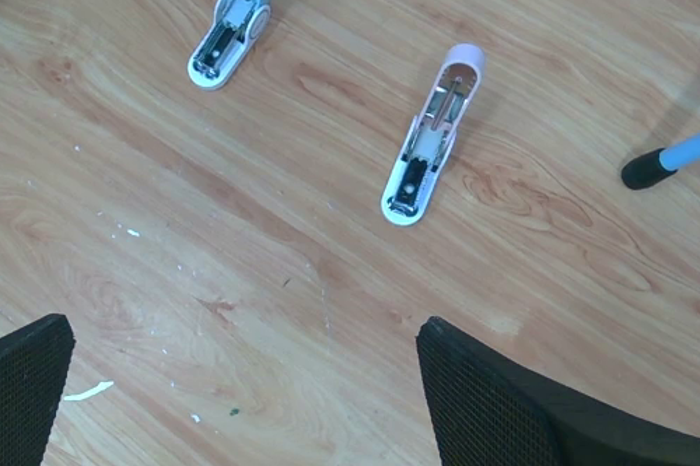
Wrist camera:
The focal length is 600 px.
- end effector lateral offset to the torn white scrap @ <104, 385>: left: 9.9 cm
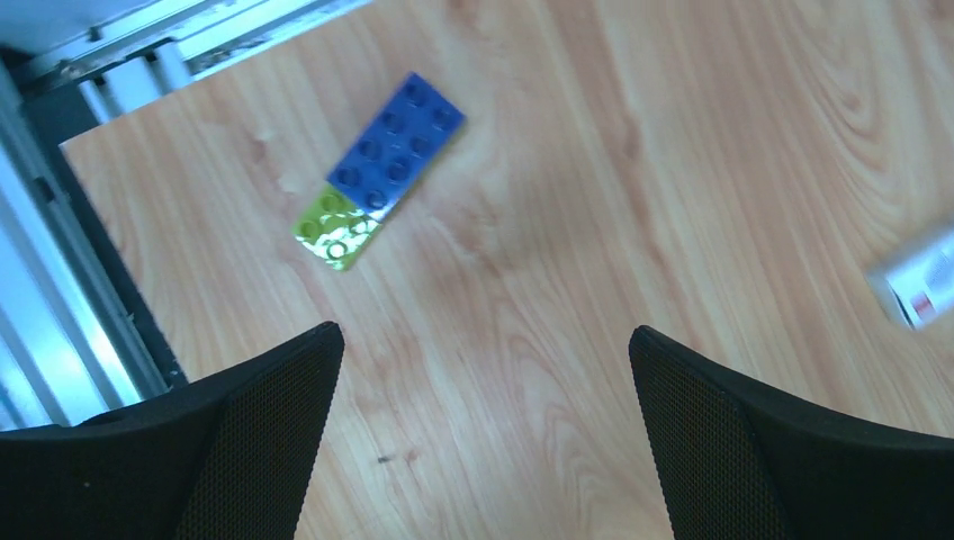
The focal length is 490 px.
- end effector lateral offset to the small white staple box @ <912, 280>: right: 21.2 cm
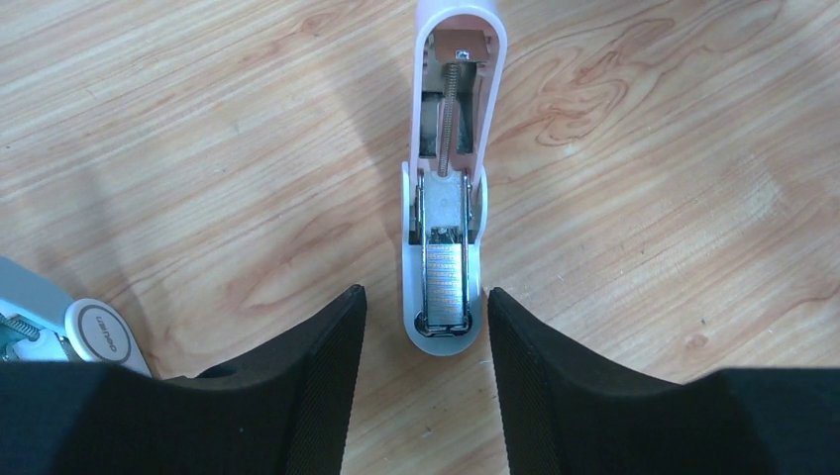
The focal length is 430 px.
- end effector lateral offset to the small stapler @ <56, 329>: left: 10.4 cm
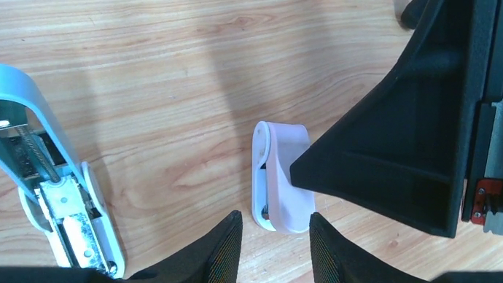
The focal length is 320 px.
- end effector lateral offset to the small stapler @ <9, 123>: left: 8.8 cm
